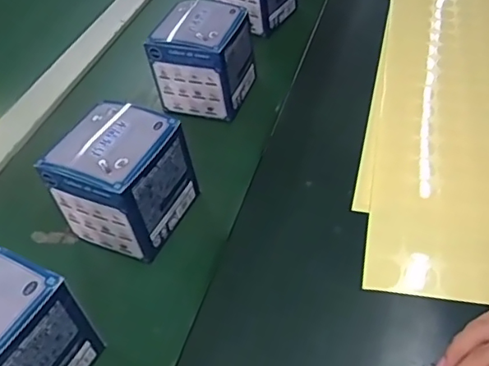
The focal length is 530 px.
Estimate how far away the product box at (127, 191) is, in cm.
43.9
